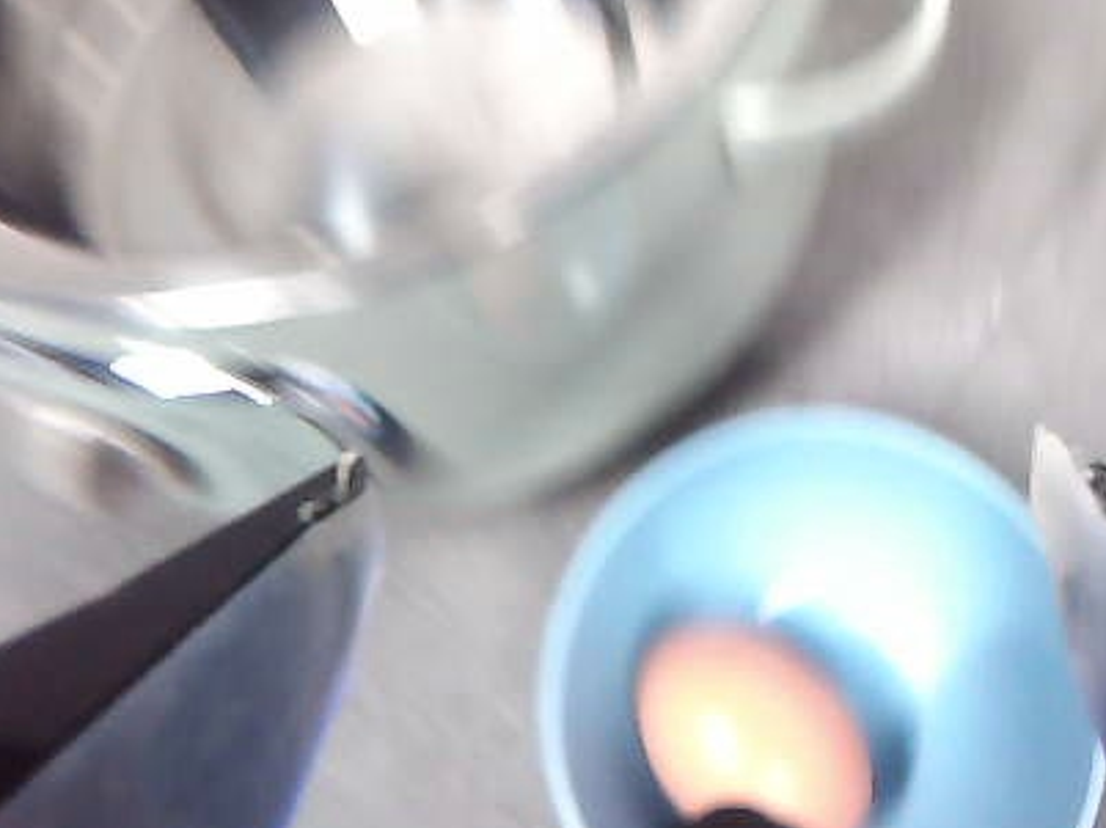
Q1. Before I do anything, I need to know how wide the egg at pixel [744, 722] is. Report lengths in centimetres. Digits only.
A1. 3.8

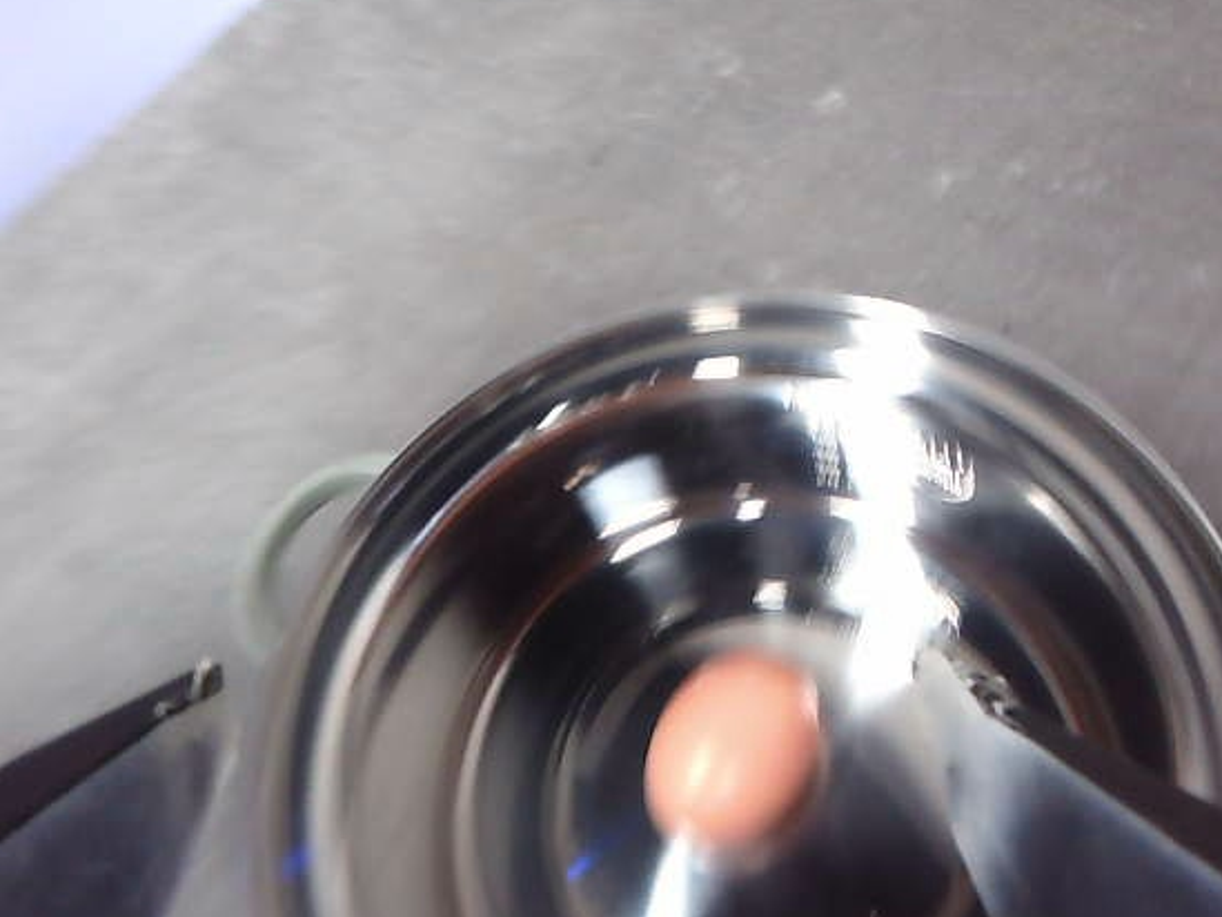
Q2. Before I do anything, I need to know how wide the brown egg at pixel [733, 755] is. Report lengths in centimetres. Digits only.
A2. 4.4

